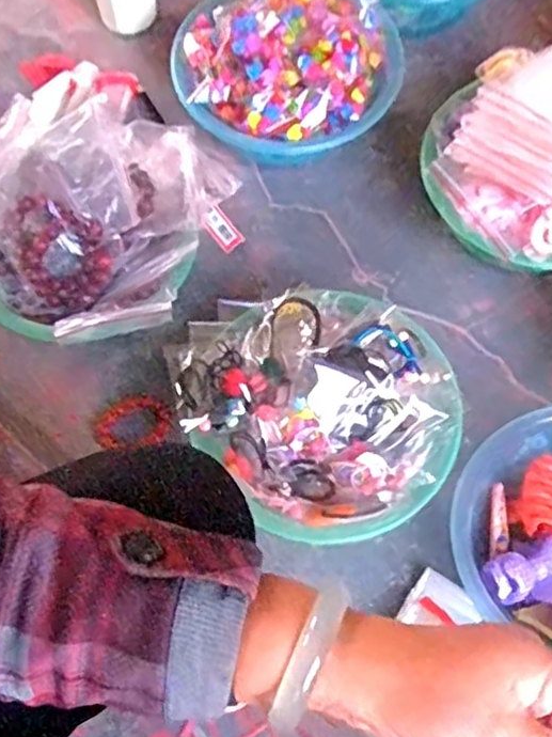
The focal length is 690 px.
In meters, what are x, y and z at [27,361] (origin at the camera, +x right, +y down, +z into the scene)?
(-0.289, -0.004, 0.791)

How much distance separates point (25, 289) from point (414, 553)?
1.519ft

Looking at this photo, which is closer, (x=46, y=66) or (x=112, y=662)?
(x=112, y=662)

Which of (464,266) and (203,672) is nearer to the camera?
(203,672)

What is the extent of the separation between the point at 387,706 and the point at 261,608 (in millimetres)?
66

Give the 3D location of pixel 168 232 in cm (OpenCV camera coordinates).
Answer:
(-10.7, -12.4, 70.1)

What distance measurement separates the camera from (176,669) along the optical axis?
282 millimetres

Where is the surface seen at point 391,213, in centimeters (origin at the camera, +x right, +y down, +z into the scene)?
(13.3, -17.4, 91.2)

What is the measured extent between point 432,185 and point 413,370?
0.225m

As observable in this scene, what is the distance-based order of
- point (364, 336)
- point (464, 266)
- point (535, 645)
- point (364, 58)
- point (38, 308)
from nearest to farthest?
point (535, 645) → point (364, 336) → point (38, 308) → point (364, 58) → point (464, 266)

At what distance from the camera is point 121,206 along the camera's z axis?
699 millimetres

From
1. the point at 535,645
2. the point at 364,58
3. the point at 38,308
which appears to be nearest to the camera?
the point at 535,645

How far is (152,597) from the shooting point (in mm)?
287

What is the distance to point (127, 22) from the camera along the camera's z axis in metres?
0.937

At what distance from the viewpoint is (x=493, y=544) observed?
0.648 metres

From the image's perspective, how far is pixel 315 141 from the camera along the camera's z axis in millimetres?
801

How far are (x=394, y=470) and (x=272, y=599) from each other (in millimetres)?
333

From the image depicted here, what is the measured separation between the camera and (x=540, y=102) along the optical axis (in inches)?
28.53

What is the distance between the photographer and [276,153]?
810mm

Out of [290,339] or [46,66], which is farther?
[46,66]

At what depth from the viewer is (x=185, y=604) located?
28.5 centimetres

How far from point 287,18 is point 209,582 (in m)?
0.670

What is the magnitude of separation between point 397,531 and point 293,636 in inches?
15.90
